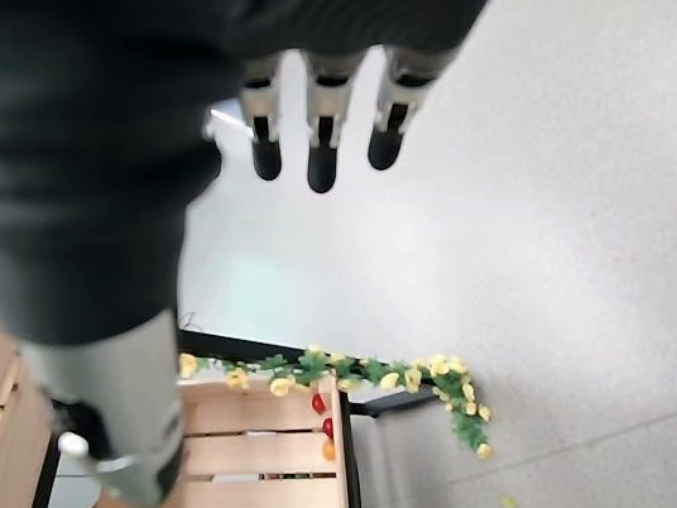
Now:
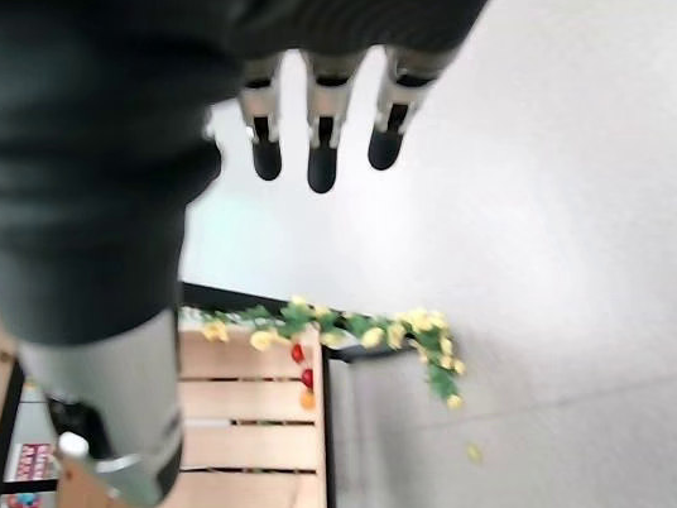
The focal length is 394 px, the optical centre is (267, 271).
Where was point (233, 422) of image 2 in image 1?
[259, 477]
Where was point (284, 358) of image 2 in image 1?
[305, 408]
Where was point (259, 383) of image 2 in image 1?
[282, 435]
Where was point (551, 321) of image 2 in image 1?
[568, 360]
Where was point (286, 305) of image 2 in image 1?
[302, 353]
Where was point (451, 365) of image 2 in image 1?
[476, 412]
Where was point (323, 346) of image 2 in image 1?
[342, 393]
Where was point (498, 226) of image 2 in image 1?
[505, 271]
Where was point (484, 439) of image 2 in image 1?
[518, 488]
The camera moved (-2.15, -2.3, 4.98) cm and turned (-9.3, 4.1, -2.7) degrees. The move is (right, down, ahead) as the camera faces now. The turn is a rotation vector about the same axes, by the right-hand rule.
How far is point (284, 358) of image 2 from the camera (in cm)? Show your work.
In image 1: (305, 408)
Lens distortion: small
Corrected for the turn = (305, 408) rotated by (9.3, -4.1, 2.7) degrees = (271, 340)
Disparity in y = 340 - 358 = -18 px
Pixels from centre = 340 - 271 = 69 px
Depth = (focal length * move down - pixels from centre * move ahead) / disparity = (394 * (-2.3) - 69 * 4.98) / (-18) = (-906.2 - 343.62) / (-18) = -1249.82 / (-18) = 69.4 cm
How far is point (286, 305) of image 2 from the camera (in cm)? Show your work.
In image 1: (302, 353)
Lens distortion: small
Corrected for the turn = (302, 353) rotated by (9.3, -4.1, 2.7) degrees = (271, 289)
Disparity in y = 289 - 305 = -16 px
Pixels from centre = 289 - 271 = 18 px
Depth = (focal length * move down - pixels from centre * move ahead) / disparity = (394 * (-2.3) - 18 * 4.98) / (-16) = (-906.2 - 89.64) / (-16) = -995.84 / (-16) = 62.2 cm
